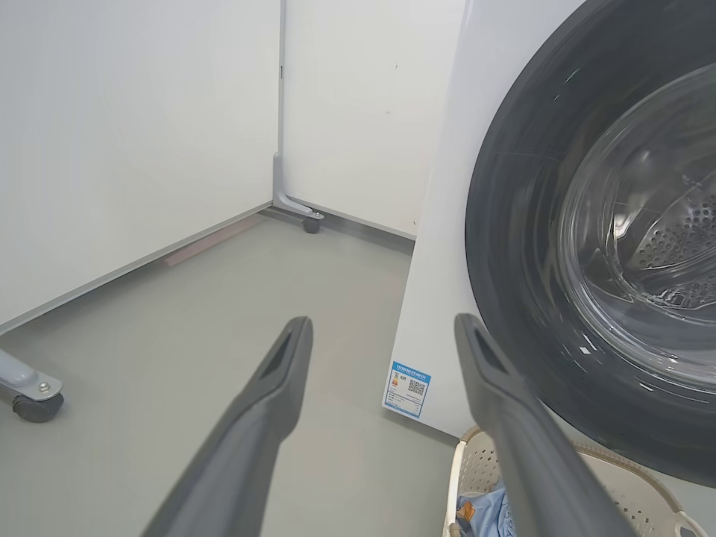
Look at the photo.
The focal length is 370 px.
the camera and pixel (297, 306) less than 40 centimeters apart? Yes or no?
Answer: no
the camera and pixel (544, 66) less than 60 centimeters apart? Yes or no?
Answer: yes
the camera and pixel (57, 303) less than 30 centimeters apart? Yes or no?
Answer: no
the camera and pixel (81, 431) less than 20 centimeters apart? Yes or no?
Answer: no
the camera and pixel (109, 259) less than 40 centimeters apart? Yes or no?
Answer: no
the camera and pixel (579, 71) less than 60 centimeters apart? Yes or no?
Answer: yes
